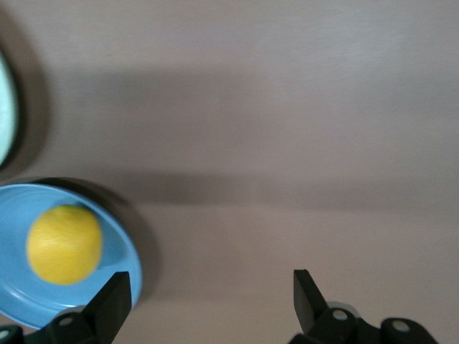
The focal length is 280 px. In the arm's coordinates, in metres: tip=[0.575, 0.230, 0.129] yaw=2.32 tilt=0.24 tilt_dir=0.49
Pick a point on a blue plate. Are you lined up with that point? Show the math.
Blue plate: at (31, 300)
Spot straight below the gripper: (227, 187)
Error right in the picture ~ -0.248 m
Error up in the picture ~ -0.154 m
Picture right, in the arm's axes = (cos(yaw), sin(yaw)) = (cos(2.32), sin(2.32)) = (-0.681, 0.732)
Picture up, in the arm's axes = (-sin(yaw), cos(yaw)) = (-0.732, -0.681)
Move = error right * picture right + error up * picture up = -0.248 * (-0.681, 0.732) + (-0.154) * (-0.732, -0.681) = (0.282, -0.077) m
New position = tip + move = (0.575, 0.230) + (0.282, -0.077) = (0.857, 0.153) m
Length of the move = sqrt(0.282**2 + (-0.077)**2) = 0.292 m
Lined up (within 0.02 m)? 0.292 >= 0.02, so no
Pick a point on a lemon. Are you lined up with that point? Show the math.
Lemon: at (64, 239)
Spot straight below the gripper: (227, 187)
Error right in the picture ~ -0.152 m
Error up in the picture ~ -0.035 m
Picture right, in the arm's axes = (cos(yaw), sin(yaw)) = (cos(2.32), sin(2.32)) = (-0.681, 0.732)
Picture up, in the arm's axes = (-sin(yaw), cos(yaw)) = (-0.732, -0.681)
Move = error right * picture right + error up * picture up = -0.152 * (-0.681, 0.732) + (-0.035) * (-0.732, -0.681) = (0.129, -0.087) m
New position = tip + move = (0.575, 0.230) + (0.129, -0.087) = (0.704, 0.143) m
Length of the move = sqrt(0.129**2 + (-0.087)**2) = 0.156 m
Lined up (within 0.02 m)? 0.156 >= 0.02, so no
